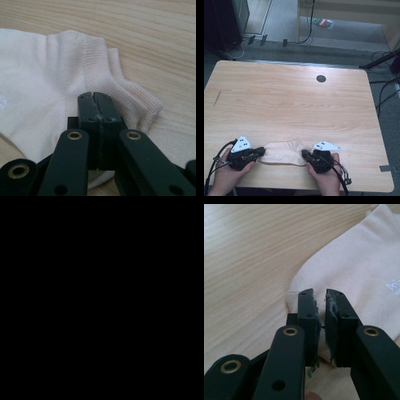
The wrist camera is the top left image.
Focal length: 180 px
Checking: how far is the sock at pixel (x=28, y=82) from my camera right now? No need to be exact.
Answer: 12 cm
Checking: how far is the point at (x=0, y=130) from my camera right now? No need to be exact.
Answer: 12 cm
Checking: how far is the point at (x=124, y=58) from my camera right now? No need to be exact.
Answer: 13 cm
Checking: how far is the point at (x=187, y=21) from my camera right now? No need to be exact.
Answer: 14 cm
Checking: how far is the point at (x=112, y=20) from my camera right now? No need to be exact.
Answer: 16 cm
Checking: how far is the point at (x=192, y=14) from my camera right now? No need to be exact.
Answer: 14 cm
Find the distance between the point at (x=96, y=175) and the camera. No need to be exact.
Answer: 8 cm
